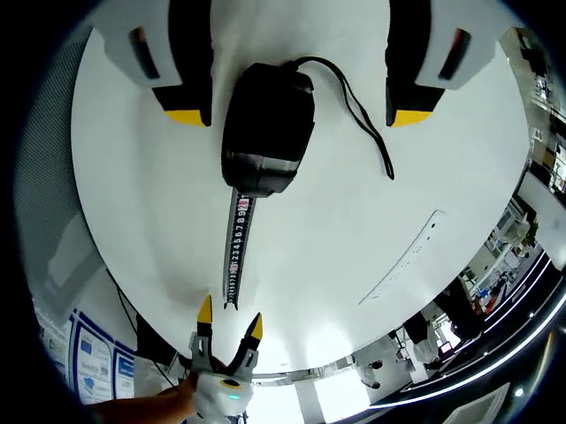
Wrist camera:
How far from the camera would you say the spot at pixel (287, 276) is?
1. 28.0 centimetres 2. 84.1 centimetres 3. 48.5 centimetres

1

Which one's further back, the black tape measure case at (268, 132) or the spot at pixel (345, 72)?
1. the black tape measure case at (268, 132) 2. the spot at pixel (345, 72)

2

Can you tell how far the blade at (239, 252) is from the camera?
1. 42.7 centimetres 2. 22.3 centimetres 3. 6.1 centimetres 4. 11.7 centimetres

2

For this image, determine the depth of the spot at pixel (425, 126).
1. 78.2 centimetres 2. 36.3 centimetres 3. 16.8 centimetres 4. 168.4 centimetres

3

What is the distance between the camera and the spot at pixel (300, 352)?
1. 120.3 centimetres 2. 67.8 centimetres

2

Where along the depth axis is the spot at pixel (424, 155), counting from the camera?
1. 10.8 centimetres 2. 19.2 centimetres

2

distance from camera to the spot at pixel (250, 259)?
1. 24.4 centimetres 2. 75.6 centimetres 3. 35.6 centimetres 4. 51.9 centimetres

1

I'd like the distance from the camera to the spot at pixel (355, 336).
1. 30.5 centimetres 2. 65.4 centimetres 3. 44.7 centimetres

2

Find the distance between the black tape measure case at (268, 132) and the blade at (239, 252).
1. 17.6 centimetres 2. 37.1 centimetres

1

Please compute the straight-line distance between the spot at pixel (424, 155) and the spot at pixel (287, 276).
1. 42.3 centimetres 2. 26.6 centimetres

2

